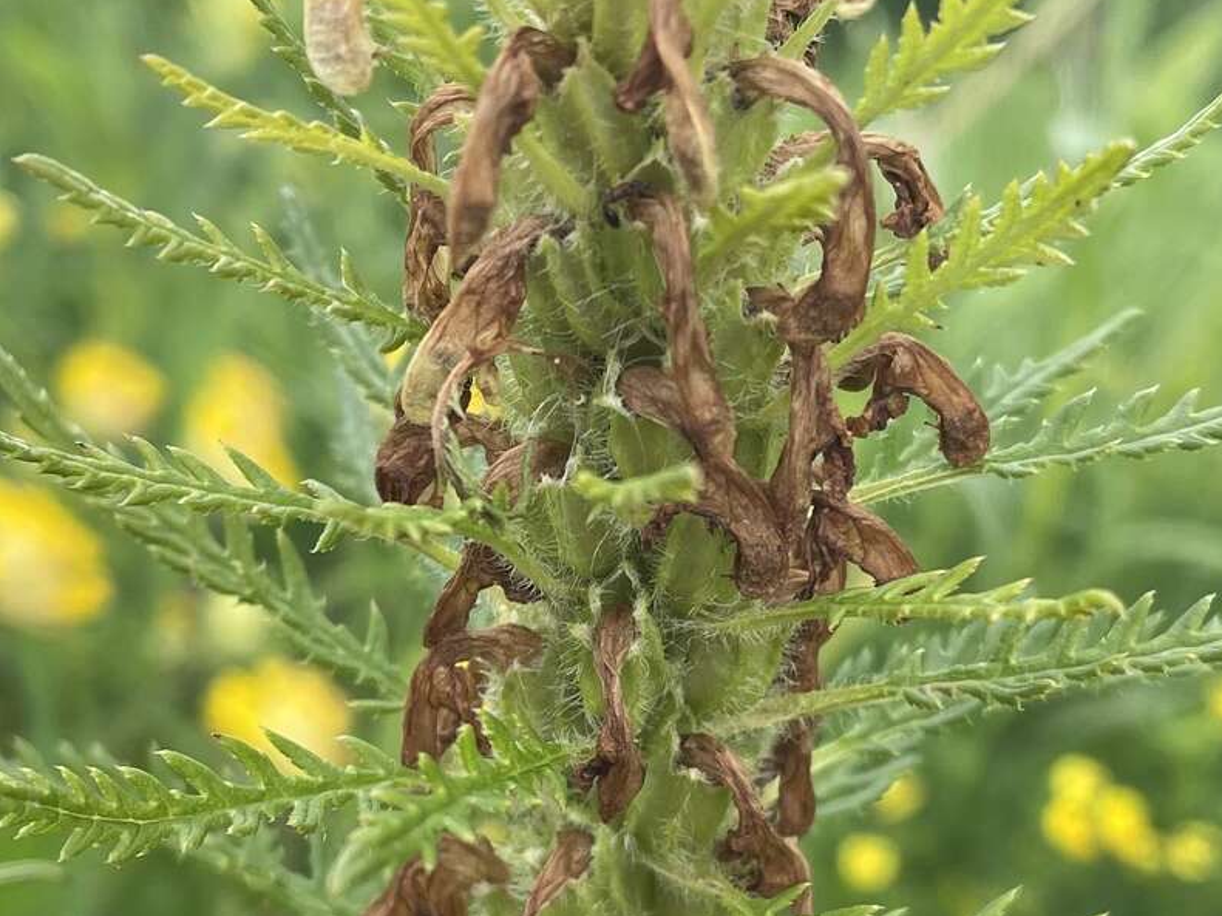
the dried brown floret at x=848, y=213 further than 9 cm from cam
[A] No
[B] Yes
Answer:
B
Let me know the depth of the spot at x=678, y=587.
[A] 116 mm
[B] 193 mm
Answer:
B
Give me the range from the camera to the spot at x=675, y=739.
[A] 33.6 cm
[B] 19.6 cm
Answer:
B
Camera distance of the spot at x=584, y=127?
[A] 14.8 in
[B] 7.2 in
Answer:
B
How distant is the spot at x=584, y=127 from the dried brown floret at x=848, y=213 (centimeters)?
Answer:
1.9 cm
